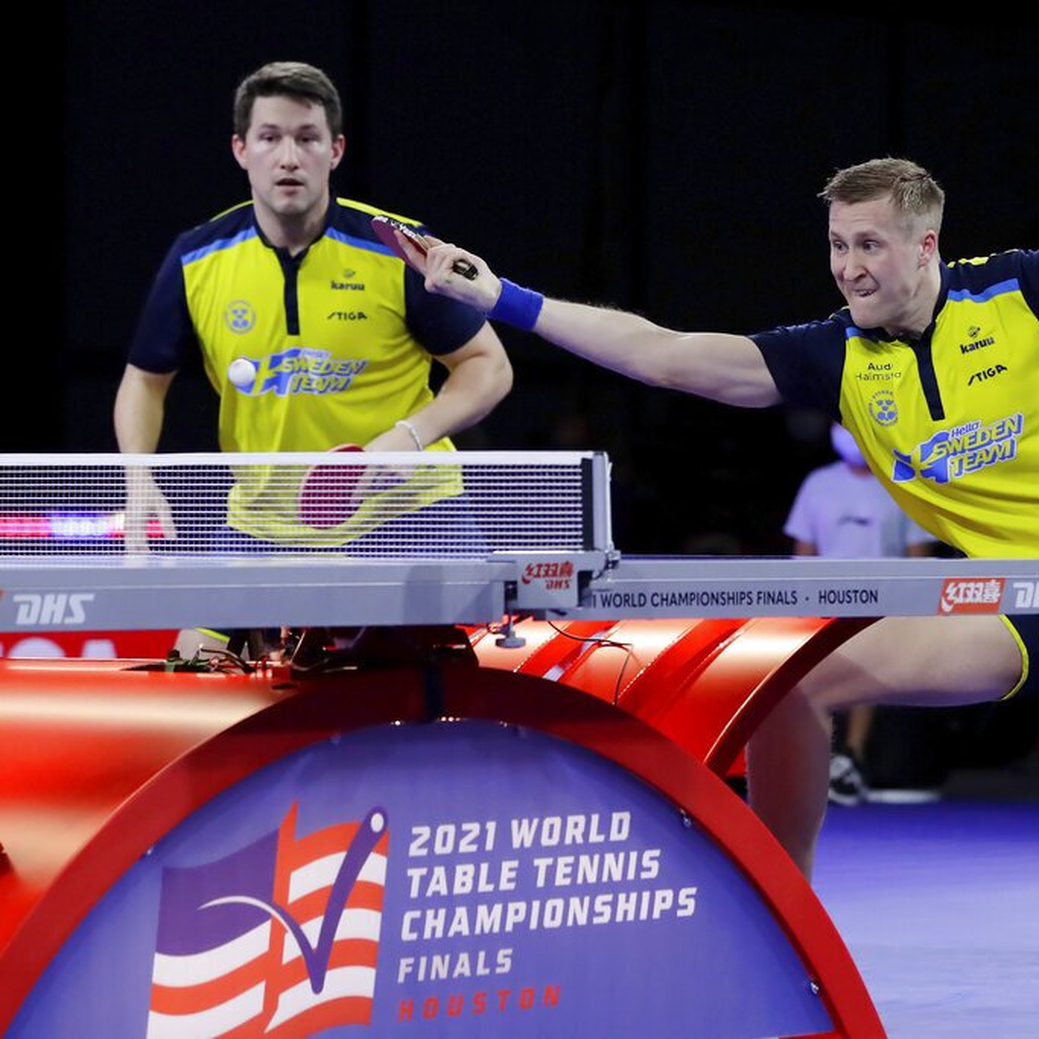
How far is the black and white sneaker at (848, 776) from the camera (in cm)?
2037.5
